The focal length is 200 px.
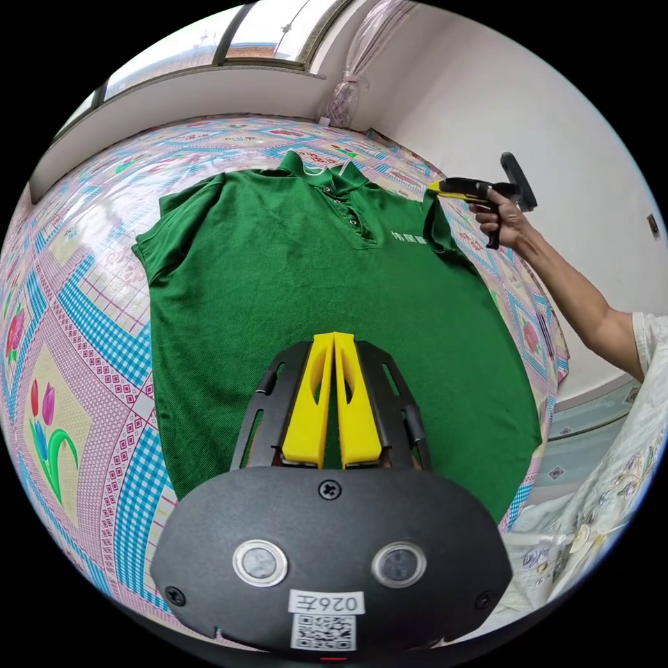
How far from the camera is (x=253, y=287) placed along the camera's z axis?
0.618 ft

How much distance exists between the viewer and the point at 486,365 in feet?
0.87

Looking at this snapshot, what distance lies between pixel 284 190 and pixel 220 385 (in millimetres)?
329

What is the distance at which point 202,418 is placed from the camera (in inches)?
4.95

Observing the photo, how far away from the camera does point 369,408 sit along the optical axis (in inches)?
3.08

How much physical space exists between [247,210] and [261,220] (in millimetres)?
34

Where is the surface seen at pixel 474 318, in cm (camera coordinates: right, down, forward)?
(25.2, -3.9, 30.5)

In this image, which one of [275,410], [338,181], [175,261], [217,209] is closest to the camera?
[275,410]

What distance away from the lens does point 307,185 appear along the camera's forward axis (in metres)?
0.29

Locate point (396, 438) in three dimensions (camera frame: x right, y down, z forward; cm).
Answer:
(2.2, 3.7, 6.6)

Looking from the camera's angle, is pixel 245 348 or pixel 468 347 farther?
pixel 468 347

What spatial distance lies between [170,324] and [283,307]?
11.3 centimetres

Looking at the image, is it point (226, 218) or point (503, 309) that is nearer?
point (226, 218)

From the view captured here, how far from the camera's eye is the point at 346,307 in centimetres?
21.8

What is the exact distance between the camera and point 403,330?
0.23 metres

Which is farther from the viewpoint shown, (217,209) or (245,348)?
(217,209)

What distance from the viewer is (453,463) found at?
17.8 cm

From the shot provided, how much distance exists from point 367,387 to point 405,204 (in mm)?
525

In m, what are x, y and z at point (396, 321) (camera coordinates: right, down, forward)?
(0.075, -0.023, 0.237)

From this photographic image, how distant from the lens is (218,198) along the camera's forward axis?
0.723 ft

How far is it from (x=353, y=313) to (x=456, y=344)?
0.17 metres

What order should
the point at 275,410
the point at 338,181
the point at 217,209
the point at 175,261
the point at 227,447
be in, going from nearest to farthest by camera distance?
1. the point at 275,410
2. the point at 227,447
3. the point at 175,261
4. the point at 217,209
5. the point at 338,181

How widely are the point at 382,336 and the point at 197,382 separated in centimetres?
19.0
